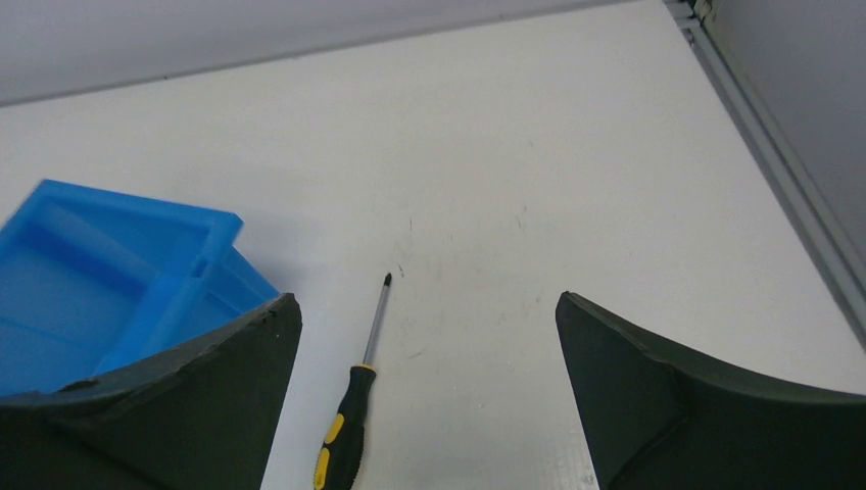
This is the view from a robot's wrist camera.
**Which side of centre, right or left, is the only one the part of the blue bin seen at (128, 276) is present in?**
Left.

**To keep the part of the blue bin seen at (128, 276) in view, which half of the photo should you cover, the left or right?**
Right.

